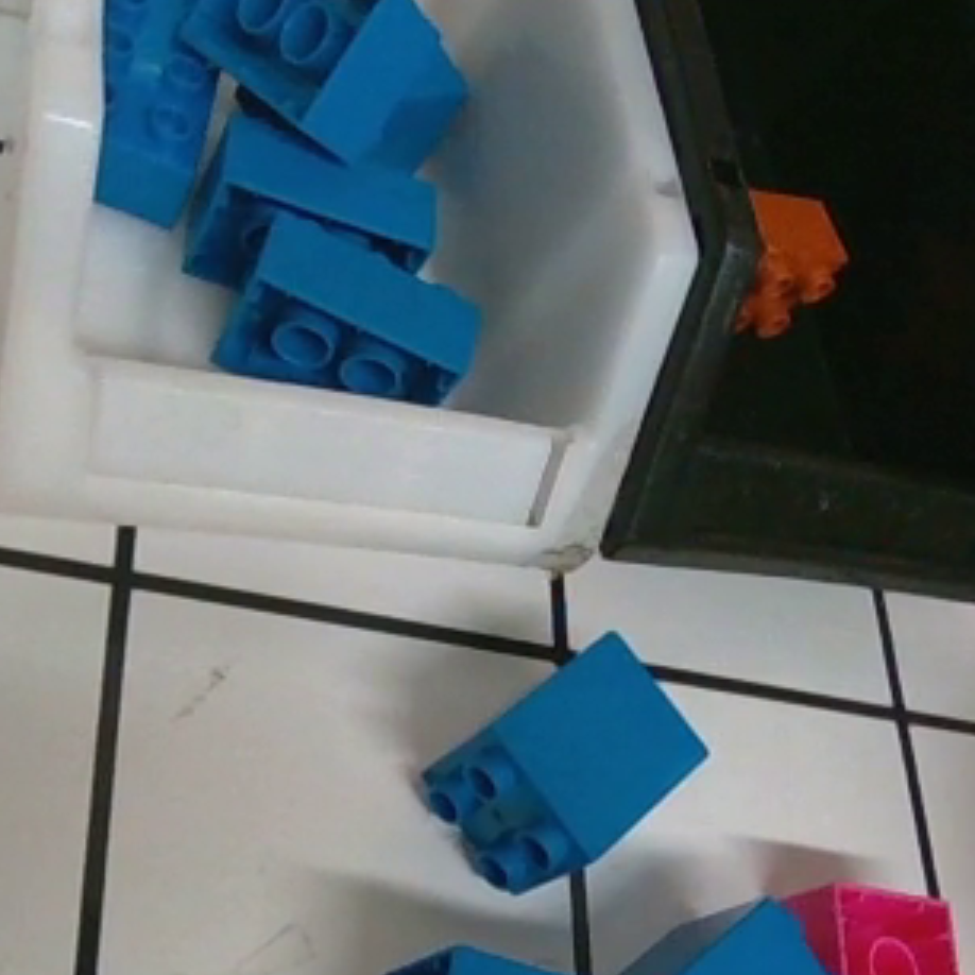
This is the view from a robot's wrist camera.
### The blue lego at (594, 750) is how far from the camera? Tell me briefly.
Roughly 24.0 centimetres.

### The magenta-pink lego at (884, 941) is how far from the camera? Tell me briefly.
Roughly 26.2 centimetres.

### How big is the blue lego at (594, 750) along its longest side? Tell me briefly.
Around 4.9 centimetres long.

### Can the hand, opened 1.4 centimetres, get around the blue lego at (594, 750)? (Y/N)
N

